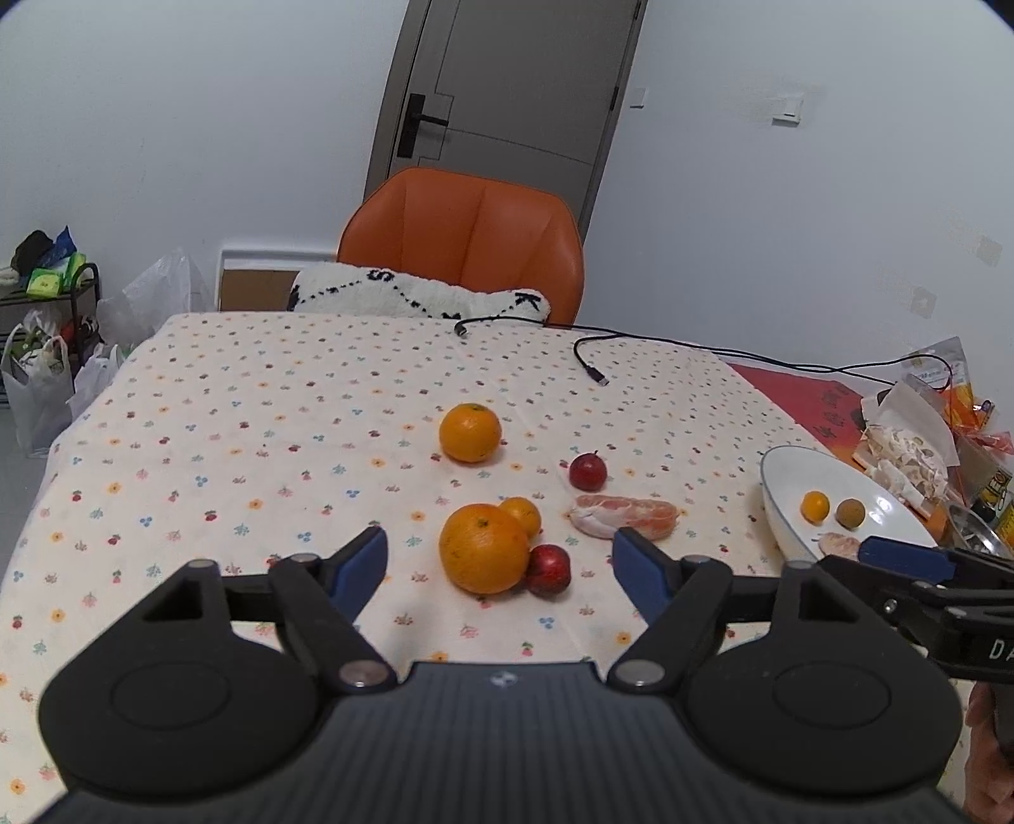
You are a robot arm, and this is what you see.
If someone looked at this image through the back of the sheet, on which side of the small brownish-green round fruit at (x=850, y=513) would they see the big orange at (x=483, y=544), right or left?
Right

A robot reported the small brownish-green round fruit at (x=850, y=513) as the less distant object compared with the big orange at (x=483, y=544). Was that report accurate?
No

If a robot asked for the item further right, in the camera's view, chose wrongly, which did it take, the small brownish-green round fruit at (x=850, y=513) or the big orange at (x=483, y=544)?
The big orange

